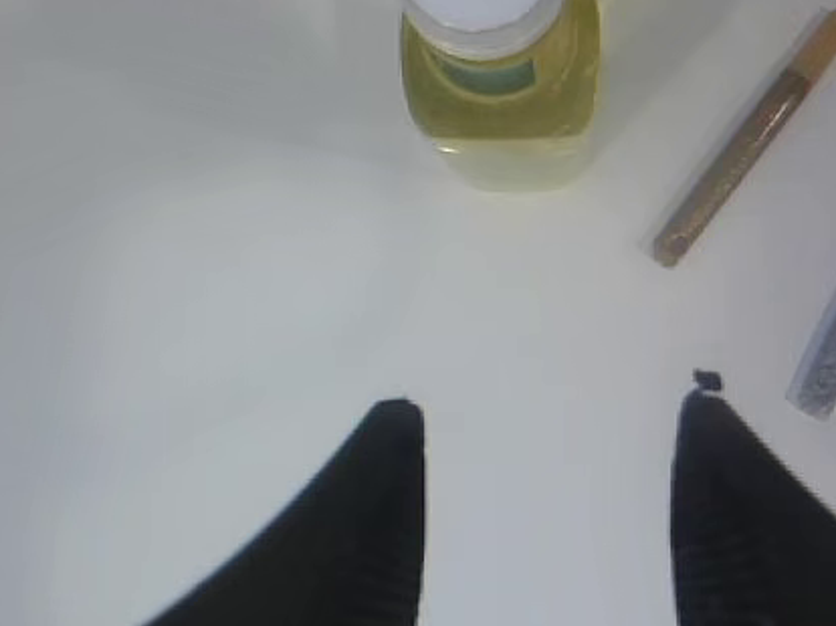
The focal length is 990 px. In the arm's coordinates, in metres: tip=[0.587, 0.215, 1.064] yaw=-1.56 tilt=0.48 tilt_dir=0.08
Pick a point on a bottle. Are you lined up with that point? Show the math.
Bottle: at (491, 17)
Spot straight below the gripper: (563, 361)
Error right in the image: about -0.016 m
Error up in the image: about 0.086 m
Image right, in the arm's axes = (cos(yaw), sin(yaw)) = (cos(-1.56), sin(-1.56)) = (0.011, -1.000)
Image up, in the arm's axes = (-sin(yaw), cos(yaw)) = (1.000, 0.011)
Move = error right * image right + error up * image up = -0.016 * (0.011, -1.000) + 0.086 * (1.000, 0.011) = (0.086, 0.017) m
Target = tip + move = (0.587, 0.215) + (0.086, 0.017) = (0.673, 0.232) m
Distance to move = sqrt(0.086^2 + 0.017^2) = 0.088 m
Lined up (within 0.02 m)? 0.088 >= 0.02, so no
